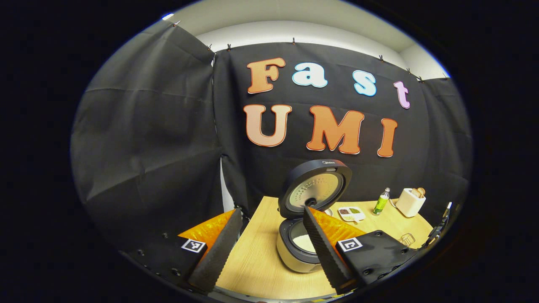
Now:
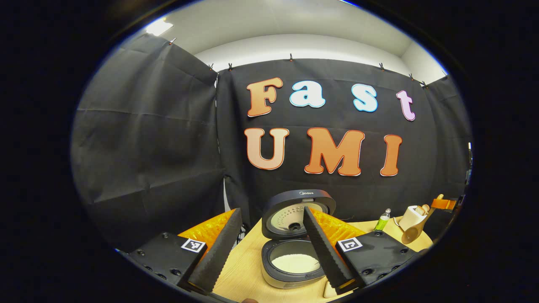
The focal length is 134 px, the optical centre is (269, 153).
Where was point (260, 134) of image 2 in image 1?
[261, 110]
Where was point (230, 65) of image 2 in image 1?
[228, 46]
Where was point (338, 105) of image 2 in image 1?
[340, 87]
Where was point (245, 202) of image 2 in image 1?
[243, 183]
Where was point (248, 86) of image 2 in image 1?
[249, 65]
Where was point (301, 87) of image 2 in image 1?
[303, 68]
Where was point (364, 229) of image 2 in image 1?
[364, 208]
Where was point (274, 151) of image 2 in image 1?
[276, 128]
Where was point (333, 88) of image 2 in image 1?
[335, 71]
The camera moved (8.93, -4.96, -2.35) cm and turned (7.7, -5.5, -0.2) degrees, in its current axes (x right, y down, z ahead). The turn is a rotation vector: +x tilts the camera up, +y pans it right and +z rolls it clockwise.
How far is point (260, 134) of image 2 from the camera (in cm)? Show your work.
Match in image 1: (261, 110)
Lens distortion: too large to triangulate
Estimated depth: about 92.0 cm
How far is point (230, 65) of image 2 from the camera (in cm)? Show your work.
Match in image 1: (228, 46)
Lens distortion: too large to triangulate
Estimated depth: about 95.9 cm
